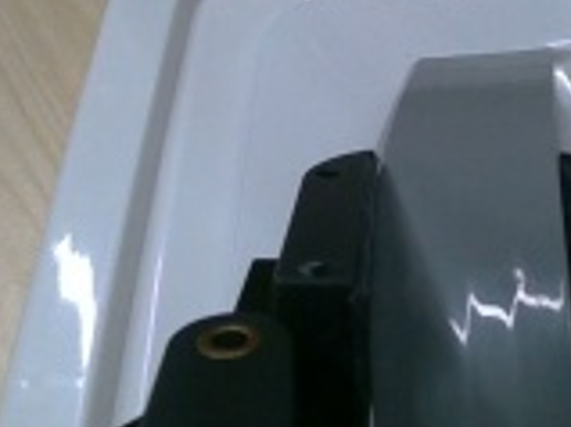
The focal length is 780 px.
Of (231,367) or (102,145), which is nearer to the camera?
(231,367)

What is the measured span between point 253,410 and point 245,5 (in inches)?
5.13

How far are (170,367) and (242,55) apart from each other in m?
0.113

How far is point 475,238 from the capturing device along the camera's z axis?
86 millimetres

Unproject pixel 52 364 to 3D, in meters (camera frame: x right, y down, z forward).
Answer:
(-0.038, 0.025, 0.138)

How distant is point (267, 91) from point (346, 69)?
0.057ft

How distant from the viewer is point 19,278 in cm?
16.0

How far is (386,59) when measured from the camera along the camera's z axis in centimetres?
16.3

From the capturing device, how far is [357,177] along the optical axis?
0.092 m

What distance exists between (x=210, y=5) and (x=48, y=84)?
40 millimetres

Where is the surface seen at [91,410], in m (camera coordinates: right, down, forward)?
(-0.031, 0.032, 0.134)

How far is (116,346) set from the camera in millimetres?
142

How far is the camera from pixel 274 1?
0.175 meters

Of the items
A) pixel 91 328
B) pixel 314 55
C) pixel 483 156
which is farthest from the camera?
pixel 314 55

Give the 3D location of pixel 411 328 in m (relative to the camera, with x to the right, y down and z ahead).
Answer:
(0.014, 0.012, 0.083)

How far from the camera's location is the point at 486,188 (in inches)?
3.51

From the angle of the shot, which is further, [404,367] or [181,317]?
[181,317]

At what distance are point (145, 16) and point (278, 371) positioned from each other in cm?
12.2

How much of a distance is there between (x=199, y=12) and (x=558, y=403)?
0.418ft

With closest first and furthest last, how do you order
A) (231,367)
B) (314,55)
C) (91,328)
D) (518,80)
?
1. (231,367)
2. (518,80)
3. (91,328)
4. (314,55)

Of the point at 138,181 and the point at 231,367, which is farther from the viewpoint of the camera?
the point at 138,181

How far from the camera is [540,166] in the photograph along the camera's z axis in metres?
0.090

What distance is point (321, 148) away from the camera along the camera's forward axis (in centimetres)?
15.4
